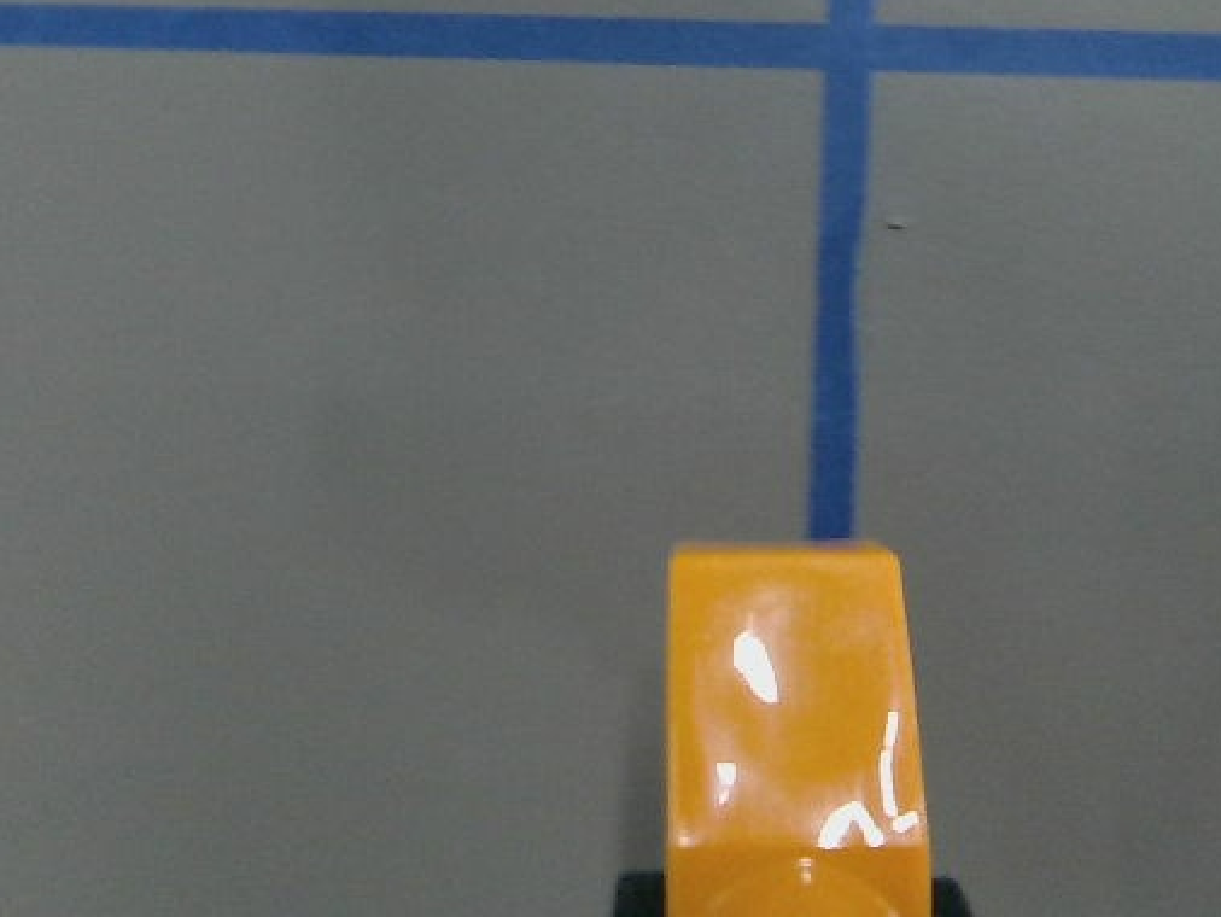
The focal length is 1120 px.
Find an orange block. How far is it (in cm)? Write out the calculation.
Position in the image: (795, 737)
Edge pixels: (669, 729), (918, 729)
Span in pixels = 918 - 669 = 249 px
Real span ~ 3.3 cm
Distance from the camera = focal length * real span / span in pixels = 1120 * 3.3 / 249 = 14.8 cm
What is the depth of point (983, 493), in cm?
22.8
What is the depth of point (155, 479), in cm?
24.2
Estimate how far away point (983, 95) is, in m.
0.234
